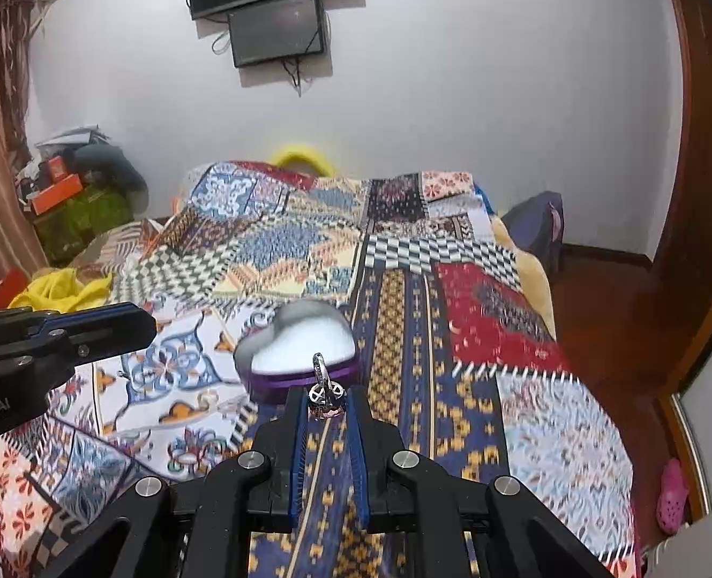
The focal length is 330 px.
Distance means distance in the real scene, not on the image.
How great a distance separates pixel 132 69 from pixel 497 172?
190.0 centimetres

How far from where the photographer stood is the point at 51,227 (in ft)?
3.739

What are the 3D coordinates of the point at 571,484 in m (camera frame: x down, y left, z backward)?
(0.124, -0.149, -0.157)

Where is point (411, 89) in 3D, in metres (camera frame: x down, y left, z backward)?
(-0.856, -0.255, -1.223)

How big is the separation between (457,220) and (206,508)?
70.6 centimetres

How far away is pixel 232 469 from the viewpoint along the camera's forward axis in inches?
2.64

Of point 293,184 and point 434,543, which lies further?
point 293,184

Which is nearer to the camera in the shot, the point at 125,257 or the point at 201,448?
the point at 201,448

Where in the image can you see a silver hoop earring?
(324,383)

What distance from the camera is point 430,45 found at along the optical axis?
1093 mm

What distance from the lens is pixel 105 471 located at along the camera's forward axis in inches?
6.12

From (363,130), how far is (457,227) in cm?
91.2

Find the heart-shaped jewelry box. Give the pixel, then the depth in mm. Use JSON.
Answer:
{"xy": [299, 344], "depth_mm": 268}

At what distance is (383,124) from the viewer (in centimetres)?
132.8

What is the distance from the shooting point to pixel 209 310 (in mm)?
347

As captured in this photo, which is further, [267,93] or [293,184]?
[267,93]

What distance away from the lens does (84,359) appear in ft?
0.311

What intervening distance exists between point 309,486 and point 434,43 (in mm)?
1523

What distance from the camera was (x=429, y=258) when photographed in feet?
1.439
